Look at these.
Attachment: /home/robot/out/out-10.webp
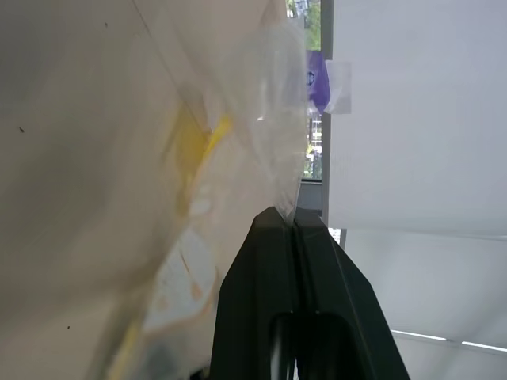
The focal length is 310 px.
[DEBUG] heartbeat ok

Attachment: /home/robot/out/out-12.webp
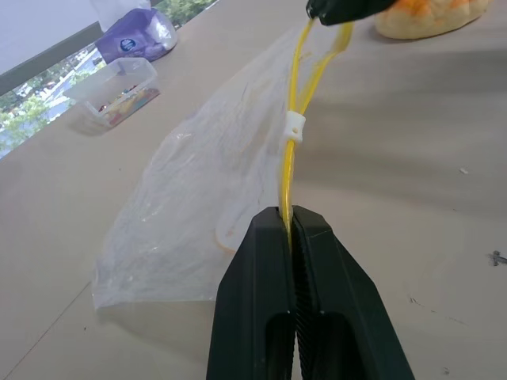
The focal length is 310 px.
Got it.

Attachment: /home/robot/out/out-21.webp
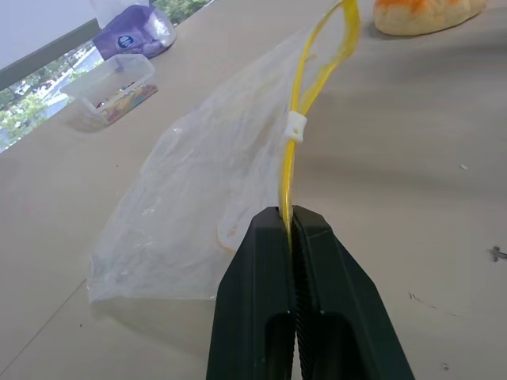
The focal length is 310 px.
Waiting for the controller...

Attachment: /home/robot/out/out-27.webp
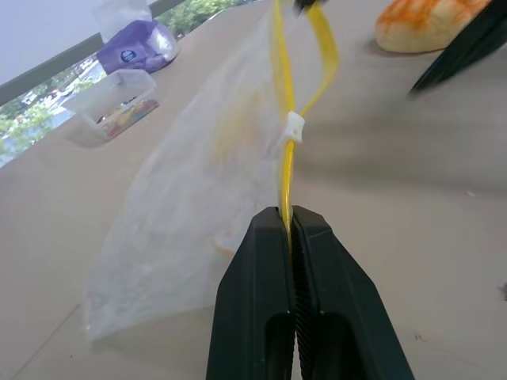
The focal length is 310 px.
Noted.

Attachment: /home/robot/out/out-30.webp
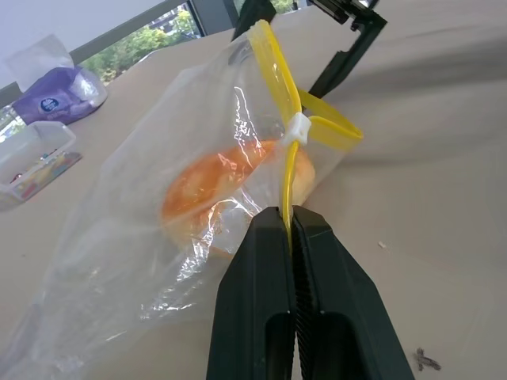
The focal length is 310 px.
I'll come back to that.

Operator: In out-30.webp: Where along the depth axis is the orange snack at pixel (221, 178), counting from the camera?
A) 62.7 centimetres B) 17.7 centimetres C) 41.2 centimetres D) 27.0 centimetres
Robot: B
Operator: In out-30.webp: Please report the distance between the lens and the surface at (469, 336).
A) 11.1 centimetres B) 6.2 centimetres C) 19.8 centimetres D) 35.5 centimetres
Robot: A
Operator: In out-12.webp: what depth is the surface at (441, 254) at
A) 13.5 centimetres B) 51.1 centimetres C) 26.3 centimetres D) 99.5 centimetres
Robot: A
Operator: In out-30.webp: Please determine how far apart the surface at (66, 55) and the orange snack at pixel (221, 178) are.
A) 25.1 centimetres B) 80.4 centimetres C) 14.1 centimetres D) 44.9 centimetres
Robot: D
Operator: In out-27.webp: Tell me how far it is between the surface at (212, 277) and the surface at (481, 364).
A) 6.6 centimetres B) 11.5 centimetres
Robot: B
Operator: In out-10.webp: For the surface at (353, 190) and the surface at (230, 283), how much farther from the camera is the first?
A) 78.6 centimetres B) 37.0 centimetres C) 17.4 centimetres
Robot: A
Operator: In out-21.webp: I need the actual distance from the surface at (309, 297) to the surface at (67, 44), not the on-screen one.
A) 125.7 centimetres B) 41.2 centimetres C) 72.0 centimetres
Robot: C
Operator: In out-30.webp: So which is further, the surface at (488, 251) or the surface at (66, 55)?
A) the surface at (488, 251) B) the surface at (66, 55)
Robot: B
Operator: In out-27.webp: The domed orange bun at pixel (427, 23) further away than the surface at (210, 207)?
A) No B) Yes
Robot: B
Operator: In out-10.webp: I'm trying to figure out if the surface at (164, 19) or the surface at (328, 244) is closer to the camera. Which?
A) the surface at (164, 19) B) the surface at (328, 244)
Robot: B
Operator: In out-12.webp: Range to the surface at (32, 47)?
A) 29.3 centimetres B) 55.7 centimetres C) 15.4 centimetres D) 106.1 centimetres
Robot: B
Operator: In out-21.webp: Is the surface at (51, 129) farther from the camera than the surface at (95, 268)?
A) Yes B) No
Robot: A
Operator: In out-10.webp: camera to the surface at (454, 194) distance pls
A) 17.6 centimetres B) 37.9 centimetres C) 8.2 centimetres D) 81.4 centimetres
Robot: D
